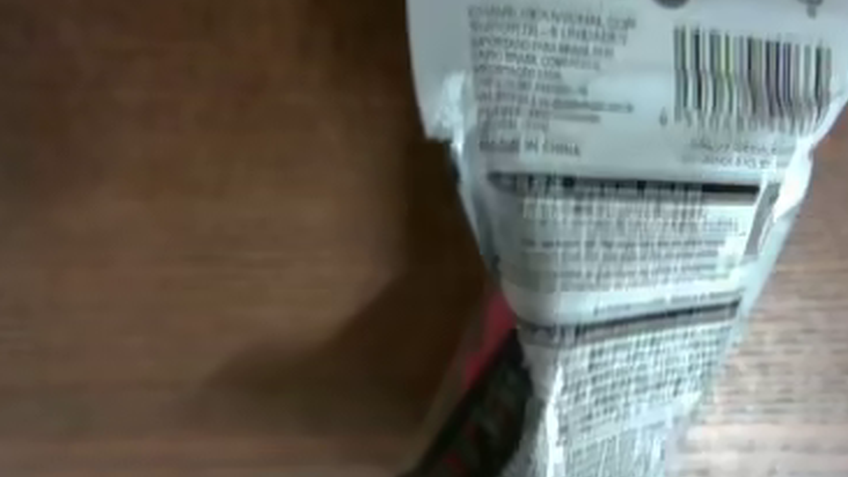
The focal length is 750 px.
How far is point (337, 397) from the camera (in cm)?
14.8
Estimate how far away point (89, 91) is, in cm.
12.0
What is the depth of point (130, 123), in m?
0.123
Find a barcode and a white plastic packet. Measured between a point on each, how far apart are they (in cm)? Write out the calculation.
Barcode: pixel (749, 79), depth: about 10.6 cm
White plastic packet: pixel (636, 21), depth: about 10.3 cm
Gap in the image plane: about 1.8 cm
Depth gap = 10.6 - 10.3 = 0.3 cm
Straight-line distance = sqrt(gap in the image plane^2 + depth gap^2) = sqrt(1.8^2 + 0.3^2) = 1.8 cm
